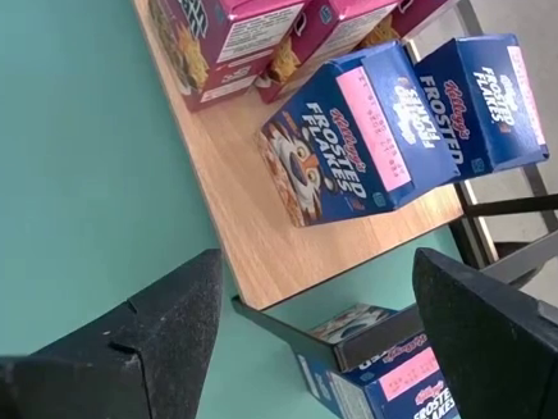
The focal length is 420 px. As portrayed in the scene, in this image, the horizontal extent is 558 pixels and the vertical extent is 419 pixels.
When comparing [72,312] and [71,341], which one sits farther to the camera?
[72,312]

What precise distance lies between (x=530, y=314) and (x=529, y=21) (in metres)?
2.071

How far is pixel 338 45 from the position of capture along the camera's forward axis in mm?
227

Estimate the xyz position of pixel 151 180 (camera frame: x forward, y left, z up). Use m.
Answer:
(0.317, 0.096, 0.022)

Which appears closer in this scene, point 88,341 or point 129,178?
point 88,341

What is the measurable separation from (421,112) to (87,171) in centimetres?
23.4

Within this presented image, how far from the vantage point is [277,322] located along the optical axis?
0.231 meters

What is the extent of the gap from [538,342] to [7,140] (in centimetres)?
32.8

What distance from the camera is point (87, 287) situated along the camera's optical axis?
298 millimetres

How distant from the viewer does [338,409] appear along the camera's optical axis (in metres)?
0.291

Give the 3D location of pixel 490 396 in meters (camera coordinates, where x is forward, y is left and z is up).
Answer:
(0.073, -0.038, -0.034)

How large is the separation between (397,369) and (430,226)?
0.134m

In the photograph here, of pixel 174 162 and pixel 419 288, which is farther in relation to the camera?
pixel 174 162

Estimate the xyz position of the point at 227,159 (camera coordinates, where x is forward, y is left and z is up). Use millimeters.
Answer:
(292, 36, 35)

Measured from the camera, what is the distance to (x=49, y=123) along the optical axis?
0.299m

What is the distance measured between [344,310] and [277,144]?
16.0cm

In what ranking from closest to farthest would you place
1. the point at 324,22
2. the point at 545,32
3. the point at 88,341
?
the point at 88,341 → the point at 324,22 → the point at 545,32

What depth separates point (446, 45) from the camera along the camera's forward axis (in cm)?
20.8

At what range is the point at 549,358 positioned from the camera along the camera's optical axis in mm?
58

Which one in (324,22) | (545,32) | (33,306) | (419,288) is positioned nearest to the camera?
(419,288)

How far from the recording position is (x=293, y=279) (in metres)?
0.299

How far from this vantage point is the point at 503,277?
180mm

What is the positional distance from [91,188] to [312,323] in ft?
0.654
